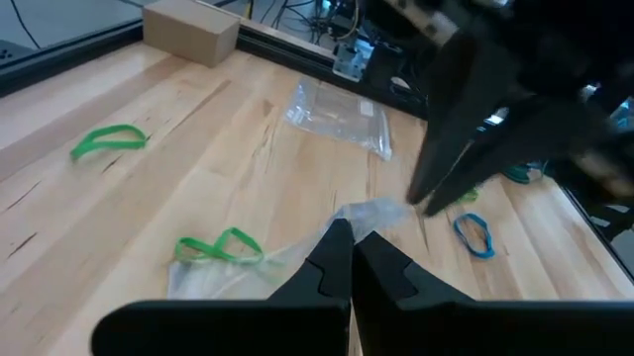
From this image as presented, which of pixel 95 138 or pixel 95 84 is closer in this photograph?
pixel 95 138

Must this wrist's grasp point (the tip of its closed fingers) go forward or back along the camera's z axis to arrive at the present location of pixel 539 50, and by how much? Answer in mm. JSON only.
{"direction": "forward", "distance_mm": 38}

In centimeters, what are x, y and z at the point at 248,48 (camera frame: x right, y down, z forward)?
(-12.2, -22.7, 54.8)

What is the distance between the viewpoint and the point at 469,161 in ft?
0.49

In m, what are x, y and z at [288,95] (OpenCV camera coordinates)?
(-0.046, -0.128, 0.481)

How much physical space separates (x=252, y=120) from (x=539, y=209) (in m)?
0.43

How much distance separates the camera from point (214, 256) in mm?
241

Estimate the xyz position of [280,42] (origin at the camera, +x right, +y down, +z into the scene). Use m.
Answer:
(-0.071, -0.255, 0.586)

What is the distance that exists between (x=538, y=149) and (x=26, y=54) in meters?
0.45

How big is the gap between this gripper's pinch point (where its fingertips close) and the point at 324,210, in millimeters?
209

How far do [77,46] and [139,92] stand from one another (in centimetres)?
8.3

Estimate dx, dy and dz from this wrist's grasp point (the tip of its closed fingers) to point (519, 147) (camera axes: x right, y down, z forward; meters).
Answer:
(0.081, -0.034, 0.036)

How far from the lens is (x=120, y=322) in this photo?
35mm

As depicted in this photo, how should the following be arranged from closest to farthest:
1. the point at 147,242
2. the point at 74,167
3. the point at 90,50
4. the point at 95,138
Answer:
the point at 147,242 < the point at 74,167 < the point at 95,138 < the point at 90,50

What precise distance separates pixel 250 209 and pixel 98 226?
0.11 m

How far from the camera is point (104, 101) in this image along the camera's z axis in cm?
33.4

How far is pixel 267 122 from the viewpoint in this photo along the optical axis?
40.8 centimetres

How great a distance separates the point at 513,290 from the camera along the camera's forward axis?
320 millimetres

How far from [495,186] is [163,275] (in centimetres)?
45.6

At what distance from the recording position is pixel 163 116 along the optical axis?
0.35 metres

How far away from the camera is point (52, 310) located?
7.14 inches

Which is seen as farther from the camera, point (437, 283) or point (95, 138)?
point (95, 138)

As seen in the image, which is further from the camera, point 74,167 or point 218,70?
point 218,70

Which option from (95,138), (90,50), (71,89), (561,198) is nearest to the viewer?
(95,138)

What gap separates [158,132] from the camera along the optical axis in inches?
12.82

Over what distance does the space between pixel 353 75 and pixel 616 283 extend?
47.1cm

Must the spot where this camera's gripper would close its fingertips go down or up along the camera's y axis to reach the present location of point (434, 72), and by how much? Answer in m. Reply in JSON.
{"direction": "up", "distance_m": 0.077}
